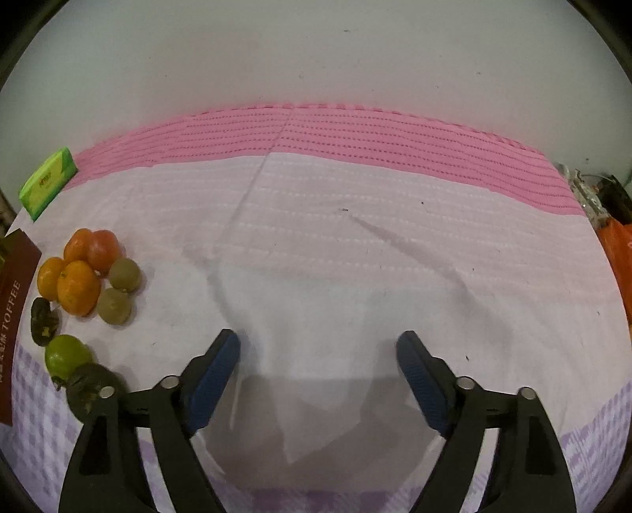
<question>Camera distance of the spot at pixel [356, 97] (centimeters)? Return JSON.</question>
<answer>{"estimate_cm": 28.3}</answer>
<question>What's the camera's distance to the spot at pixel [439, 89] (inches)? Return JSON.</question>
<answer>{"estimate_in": 9.9}</answer>
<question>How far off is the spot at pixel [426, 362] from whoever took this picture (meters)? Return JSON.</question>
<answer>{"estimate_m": 0.084}</answer>
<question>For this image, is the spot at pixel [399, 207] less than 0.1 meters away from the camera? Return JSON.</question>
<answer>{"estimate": false}</answer>
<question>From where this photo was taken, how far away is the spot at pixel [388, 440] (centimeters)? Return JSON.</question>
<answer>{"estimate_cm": 9.4}</answer>
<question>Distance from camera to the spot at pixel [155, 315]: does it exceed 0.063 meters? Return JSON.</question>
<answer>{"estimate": true}</answer>
